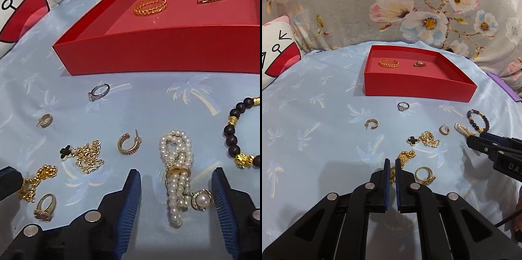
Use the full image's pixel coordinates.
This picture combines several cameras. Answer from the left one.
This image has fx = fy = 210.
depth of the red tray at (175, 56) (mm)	182
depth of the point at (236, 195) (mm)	83
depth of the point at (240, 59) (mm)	155
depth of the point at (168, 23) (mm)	267
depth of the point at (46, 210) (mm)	154
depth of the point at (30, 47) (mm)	441
